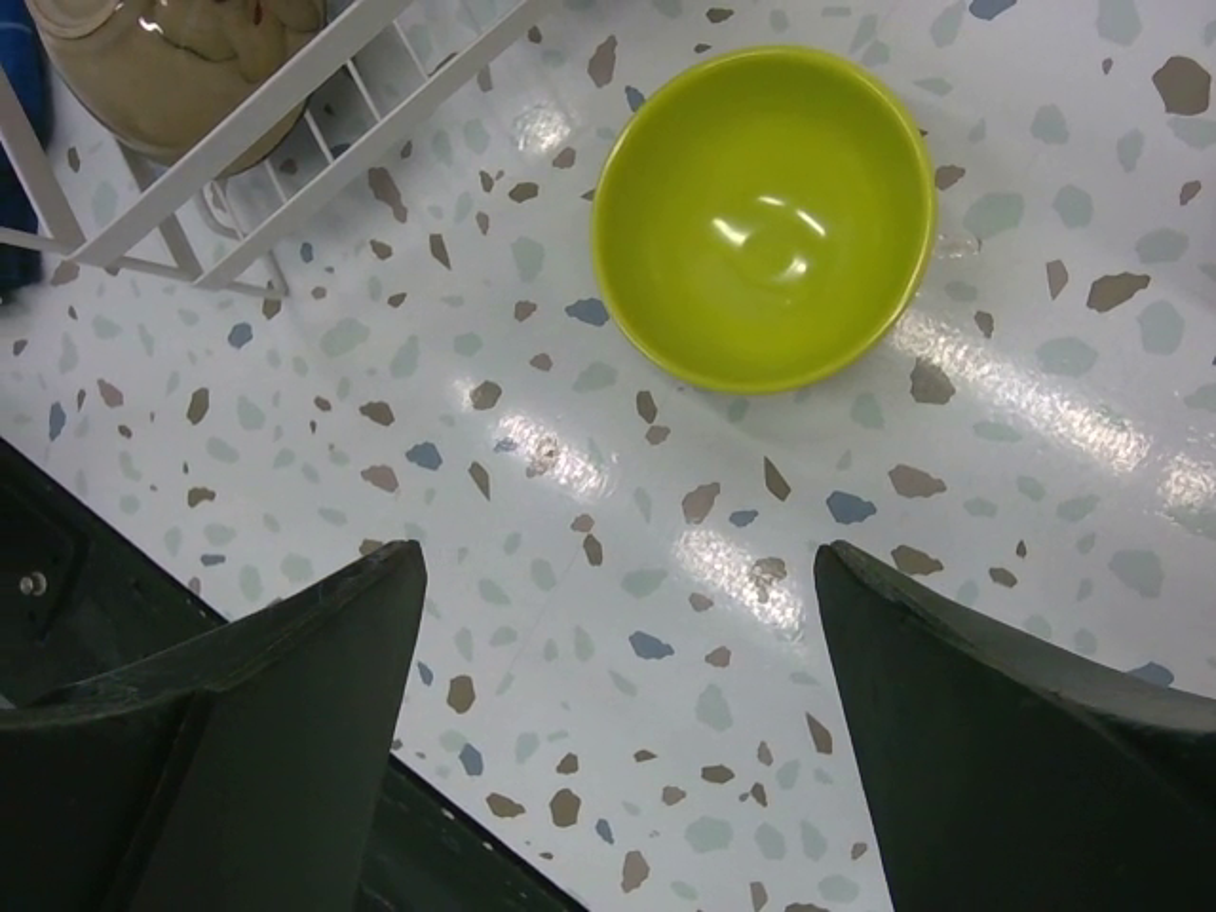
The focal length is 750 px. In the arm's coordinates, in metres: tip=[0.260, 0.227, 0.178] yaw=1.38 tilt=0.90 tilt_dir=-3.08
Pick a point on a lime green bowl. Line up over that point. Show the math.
Lime green bowl: pixel (766, 200)
Going straight down, the gripper lands at: (741, 505)
Offset right in the image ≈ 0.013 m
Offset up in the image ≈ 0.114 m
Image right, in the arm's axes = (cos(yaw), sin(yaw)) = (cos(1.38), sin(1.38)) = (0.190, 0.982)
Image up, in the arm's axes = (-sin(yaw), cos(yaw)) = (-0.982, 0.190)
Move = offset right × image right + offset up × image up = 0.013 × (0.190, 0.982) + 0.114 × (-0.982, 0.190) = (-0.109, 0.034) m
New position = tip + move = (0.260, 0.227) + (-0.109, 0.034) = (0.151, 0.261) m
Length of the move = √((-0.109)² + 0.034²) = 0.114 m
Lined up to begin with (within 0.02 m)? 0.114 ≥ 0.02, so no
